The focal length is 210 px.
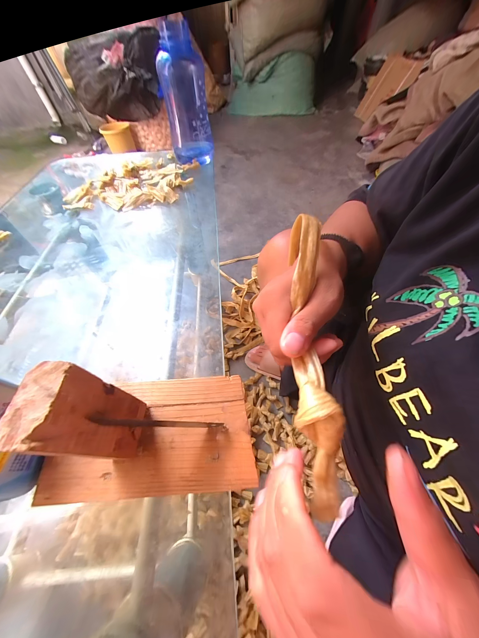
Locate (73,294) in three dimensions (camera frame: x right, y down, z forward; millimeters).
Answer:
(-255, -38, 323)

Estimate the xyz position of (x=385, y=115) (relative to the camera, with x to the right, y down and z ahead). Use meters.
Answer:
(1.132, -1.576, 1.627)

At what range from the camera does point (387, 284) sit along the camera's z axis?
21.1 cm

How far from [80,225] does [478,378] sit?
60.4cm

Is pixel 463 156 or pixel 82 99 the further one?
pixel 82 99

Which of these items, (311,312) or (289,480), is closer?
(289,480)

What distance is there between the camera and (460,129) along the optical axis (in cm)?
16.7

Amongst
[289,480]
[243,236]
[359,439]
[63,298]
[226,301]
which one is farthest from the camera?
[243,236]

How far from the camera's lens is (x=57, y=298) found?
1.032 ft

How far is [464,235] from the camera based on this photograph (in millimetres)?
166

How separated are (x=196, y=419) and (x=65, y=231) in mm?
461

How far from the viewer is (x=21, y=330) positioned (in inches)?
10.94

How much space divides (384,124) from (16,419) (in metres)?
2.50

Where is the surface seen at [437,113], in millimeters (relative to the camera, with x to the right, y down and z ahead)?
(1121, -1165, 1192)

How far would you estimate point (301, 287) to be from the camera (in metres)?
0.16

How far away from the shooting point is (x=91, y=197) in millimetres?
476

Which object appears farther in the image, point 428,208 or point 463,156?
point 428,208

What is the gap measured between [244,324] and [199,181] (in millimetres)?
459

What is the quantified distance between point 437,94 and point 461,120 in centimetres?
178.5

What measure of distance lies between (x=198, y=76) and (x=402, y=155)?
160.9cm

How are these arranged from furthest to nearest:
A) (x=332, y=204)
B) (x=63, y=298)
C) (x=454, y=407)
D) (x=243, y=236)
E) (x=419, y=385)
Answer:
(x=332, y=204) > (x=243, y=236) > (x=63, y=298) > (x=419, y=385) > (x=454, y=407)

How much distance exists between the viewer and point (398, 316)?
199 millimetres

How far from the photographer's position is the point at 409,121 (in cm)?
140.2
